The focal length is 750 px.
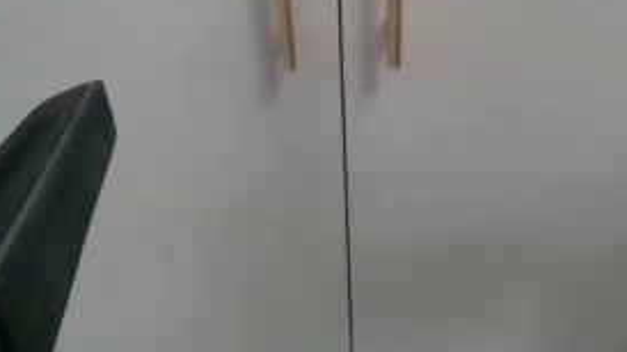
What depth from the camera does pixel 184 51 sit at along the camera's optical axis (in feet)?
1.972

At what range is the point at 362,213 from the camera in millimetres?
723

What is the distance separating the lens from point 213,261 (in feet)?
2.529

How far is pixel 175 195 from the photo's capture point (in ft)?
2.318

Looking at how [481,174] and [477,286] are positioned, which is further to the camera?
[477,286]

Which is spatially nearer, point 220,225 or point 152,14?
point 152,14

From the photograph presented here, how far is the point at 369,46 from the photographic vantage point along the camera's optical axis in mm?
596

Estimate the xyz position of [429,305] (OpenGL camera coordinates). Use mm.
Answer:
(126, -141, -818)

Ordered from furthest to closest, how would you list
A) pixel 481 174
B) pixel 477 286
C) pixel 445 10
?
pixel 477 286
pixel 481 174
pixel 445 10

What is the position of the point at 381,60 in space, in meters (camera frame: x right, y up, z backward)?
(0.055, 0.094, -0.605)

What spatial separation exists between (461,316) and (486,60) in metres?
0.338

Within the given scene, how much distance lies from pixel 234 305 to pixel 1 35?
1.228 feet

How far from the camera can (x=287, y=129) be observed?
0.653 metres

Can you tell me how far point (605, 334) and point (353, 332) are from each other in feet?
0.947

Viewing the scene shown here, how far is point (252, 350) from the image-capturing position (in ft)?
2.870

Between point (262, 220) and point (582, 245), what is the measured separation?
325mm

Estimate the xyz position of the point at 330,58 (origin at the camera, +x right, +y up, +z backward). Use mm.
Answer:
(14, 96, -603)

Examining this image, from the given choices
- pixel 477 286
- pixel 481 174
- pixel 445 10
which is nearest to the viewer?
pixel 445 10

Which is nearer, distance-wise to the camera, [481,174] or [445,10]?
[445,10]

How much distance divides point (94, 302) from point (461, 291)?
39.1 cm

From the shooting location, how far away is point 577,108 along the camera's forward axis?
2.082ft

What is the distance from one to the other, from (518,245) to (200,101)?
353 mm

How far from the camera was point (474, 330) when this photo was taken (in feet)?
2.784
